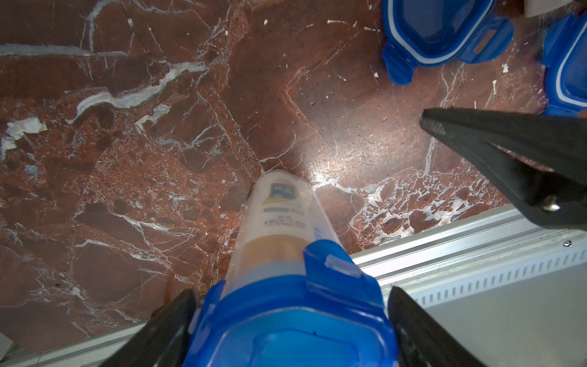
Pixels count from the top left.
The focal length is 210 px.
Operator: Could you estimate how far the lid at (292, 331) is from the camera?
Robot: 0.07 meters
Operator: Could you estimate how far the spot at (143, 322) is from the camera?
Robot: 0.28 meters
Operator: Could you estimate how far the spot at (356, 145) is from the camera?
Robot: 0.20 meters
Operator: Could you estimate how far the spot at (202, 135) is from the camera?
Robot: 0.19 meters
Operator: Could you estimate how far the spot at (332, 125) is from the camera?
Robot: 0.19 meters
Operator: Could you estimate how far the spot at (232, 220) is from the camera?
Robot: 0.22 meters
